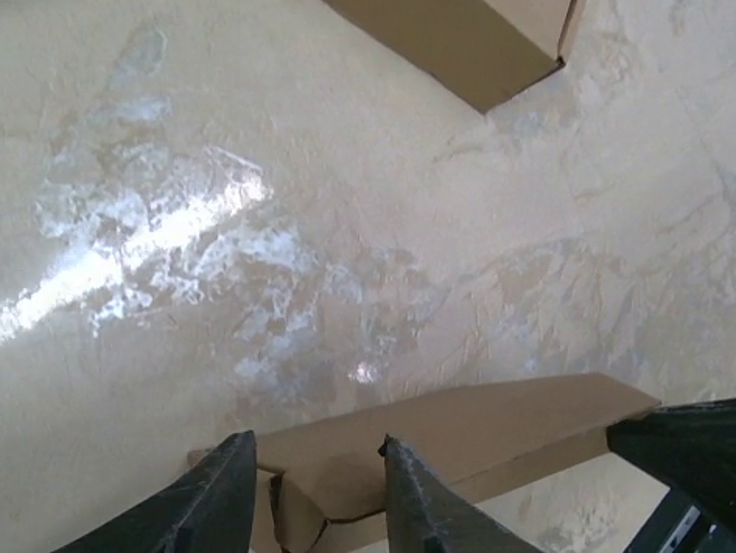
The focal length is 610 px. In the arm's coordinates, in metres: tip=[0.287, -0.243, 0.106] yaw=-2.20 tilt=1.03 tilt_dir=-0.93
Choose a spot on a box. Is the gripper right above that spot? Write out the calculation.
Box: at (489, 31)
Where the gripper would land: (217, 440)
Gap right in the picture: about 0.101 m
Gap up in the picture: about 0.172 m
Picture right, in the arm's axes = (cos(yaw), sin(yaw)) = (cos(-2.20), sin(-2.20)) = (-0.589, -0.808)
Picture up, in the arm's axes = (-sin(yaw), cos(yaw)) = (0.808, -0.589)
Move = gap right * picture right + gap up * picture up = 0.101 * (-0.589, -0.808) + 0.172 * (0.808, -0.589) = (0.079, -0.183) m
New position = tip + move = (0.287, -0.243) + (0.079, -0.183) = (0.366, -0.426) m
Length of the move = sqrt(0.079^2 + (-0.183)^2) = 0.199 m
Lined up (within 0.02 m)? 0.199 >= 0.02, so no
